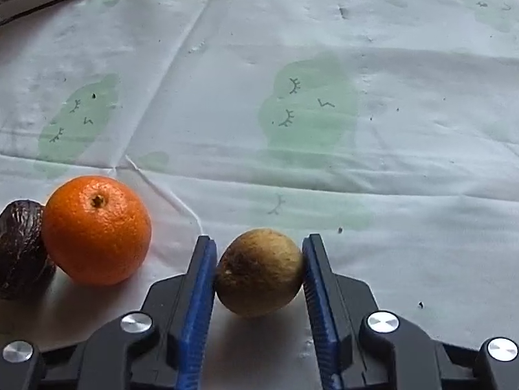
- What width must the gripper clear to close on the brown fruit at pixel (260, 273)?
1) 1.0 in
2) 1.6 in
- 1) 1.0 in
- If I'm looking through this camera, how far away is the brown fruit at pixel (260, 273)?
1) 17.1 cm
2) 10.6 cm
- 2) 10.6 cm
